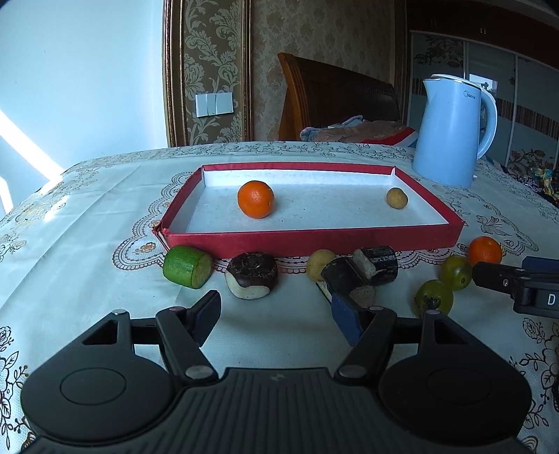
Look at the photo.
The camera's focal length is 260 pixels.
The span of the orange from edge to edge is 4.2cm.
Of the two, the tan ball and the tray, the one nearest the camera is the tray.
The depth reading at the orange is 28.4cm.
